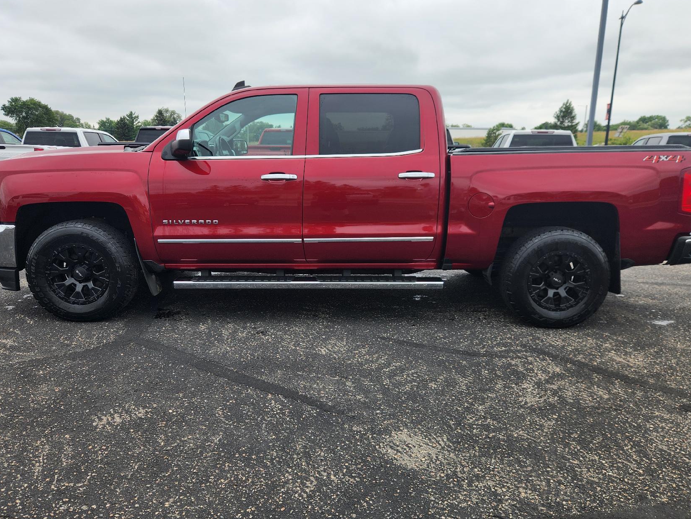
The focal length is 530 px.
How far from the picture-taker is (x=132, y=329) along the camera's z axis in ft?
14.0

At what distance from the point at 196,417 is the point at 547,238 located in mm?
3020

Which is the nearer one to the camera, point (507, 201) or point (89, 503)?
point (89, 503)

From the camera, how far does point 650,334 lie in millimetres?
4393

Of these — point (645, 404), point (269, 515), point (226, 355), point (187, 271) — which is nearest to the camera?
point (269, 515)

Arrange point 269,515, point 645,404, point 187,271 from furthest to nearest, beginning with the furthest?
point 187,271 > point 645,404 > point 269,515

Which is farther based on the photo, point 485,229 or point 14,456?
point 485,229

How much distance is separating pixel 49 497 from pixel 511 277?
3.50 meters

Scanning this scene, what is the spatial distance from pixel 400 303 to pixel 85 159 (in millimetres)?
3089

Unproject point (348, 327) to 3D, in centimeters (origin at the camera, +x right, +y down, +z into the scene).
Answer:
(3, 57, 444)

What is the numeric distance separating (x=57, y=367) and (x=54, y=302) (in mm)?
1059

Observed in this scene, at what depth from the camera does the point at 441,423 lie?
2881 millimetres

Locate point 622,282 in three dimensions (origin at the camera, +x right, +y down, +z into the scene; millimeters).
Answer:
(3218, 265, 6263)

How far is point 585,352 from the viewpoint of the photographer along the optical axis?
3.96m

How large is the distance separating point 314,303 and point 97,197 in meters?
2.15

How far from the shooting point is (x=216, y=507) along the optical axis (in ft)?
7.10

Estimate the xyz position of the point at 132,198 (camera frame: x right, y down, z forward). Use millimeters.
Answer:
(-1731, -497, 4248)

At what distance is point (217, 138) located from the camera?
4404mm

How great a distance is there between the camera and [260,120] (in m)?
4.48

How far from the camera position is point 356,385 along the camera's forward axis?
3.32 metres

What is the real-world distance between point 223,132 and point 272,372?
2101 mm

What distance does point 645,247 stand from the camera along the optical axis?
14.2ft
